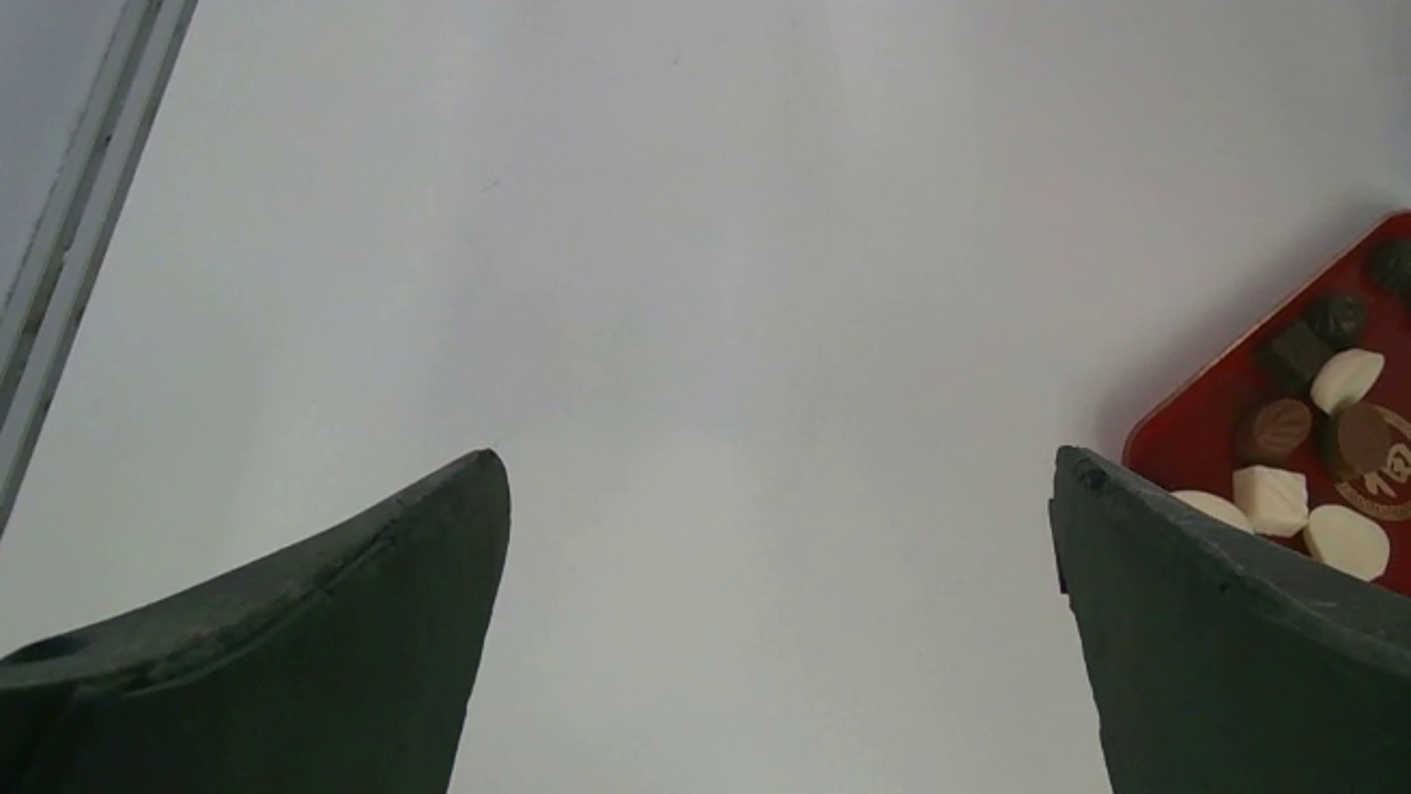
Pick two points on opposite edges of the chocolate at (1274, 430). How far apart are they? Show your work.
True size ≈ 3.8 cm
Opposite edges: (1243, 462), (1302, 403)
Size in the image = sqrt((1302 - 1243)^2 + (462 - 403)^2) = 83 px
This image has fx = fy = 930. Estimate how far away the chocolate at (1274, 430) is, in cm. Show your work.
Distance = focal length * true size / size in the image = 930 * 3.8 / 83 = 42.6 cm
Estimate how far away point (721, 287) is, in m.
0.419
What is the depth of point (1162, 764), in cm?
10.6
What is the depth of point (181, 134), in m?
0.423
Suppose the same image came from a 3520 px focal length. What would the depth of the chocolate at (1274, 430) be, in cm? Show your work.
Distance = focal length * true size / size in the image = 3520 * 3.8 / 83 = 161.2 cm
